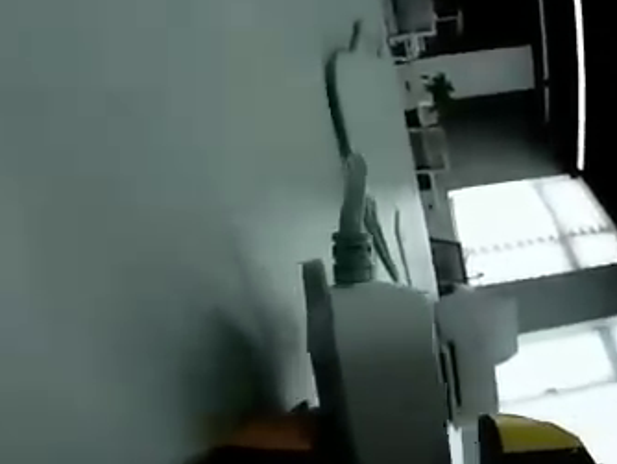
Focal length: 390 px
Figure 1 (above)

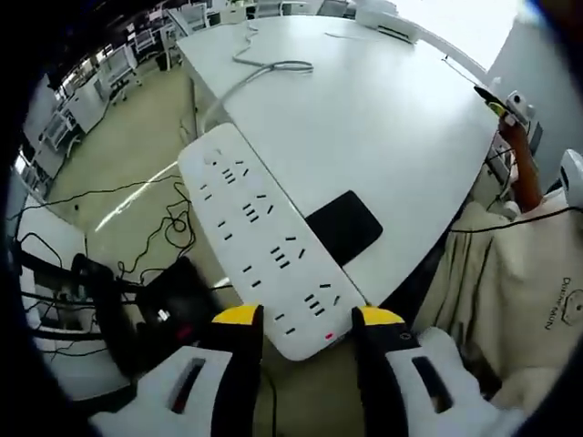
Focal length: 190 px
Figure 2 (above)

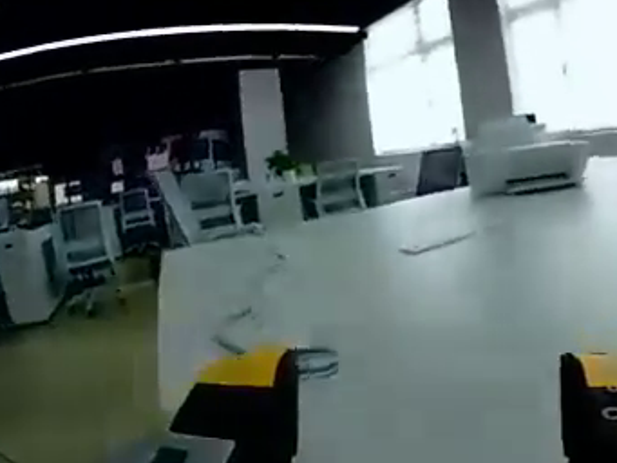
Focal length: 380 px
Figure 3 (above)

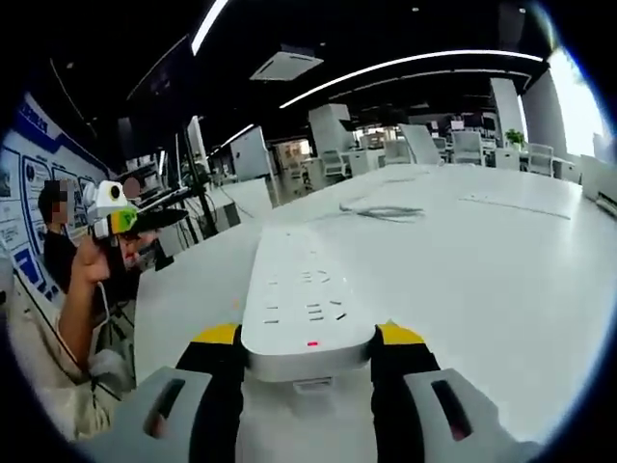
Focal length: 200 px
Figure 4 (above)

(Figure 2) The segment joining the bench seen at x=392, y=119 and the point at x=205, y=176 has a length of 25 centimetres.
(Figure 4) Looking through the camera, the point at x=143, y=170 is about 332 centimetres away.
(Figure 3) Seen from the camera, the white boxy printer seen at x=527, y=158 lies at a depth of 110 centimetres.
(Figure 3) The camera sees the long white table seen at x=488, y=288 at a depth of 45 centimetres.
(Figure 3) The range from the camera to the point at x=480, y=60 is 292 centimetres.
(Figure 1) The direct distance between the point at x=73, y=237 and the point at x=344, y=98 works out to 26 centimetres.
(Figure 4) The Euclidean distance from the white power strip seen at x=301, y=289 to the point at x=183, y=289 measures 22 centimetres.
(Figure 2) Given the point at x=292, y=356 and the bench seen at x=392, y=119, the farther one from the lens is the bench seen at x=392, y=119.
